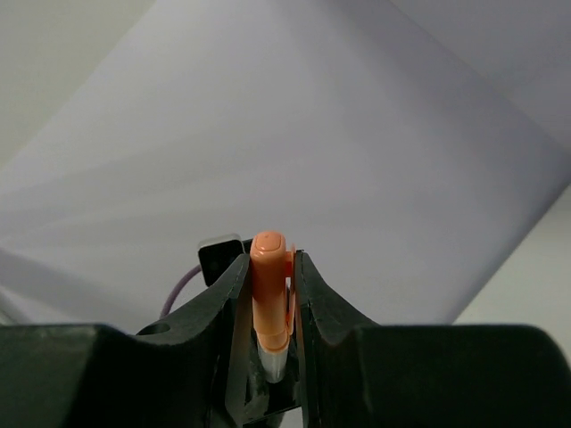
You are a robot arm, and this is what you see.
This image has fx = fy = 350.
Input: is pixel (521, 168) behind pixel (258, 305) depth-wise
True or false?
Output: True
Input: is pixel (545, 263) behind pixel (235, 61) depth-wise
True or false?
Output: False
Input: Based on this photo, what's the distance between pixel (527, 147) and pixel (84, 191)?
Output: 919 millimetres
